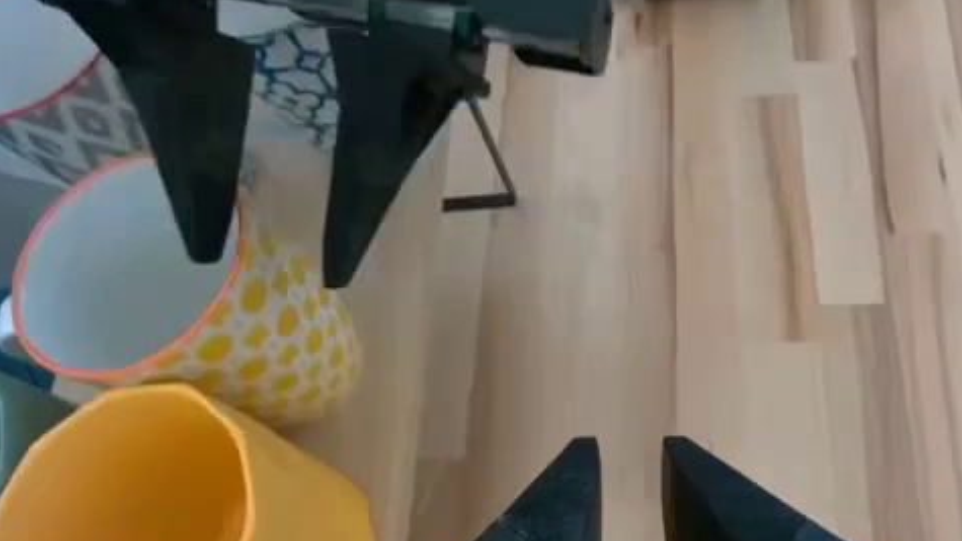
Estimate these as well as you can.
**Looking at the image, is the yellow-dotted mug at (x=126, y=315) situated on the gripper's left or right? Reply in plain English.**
The yellow-dotted mug at (x=126, y=315) is positioned to the gripper's left.

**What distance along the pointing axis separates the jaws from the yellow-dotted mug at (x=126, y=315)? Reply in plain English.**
Looking down the gripper's axis, the fingertips are behind the yellow-dotted mug at (x=126, y=315) by 12.8cm.

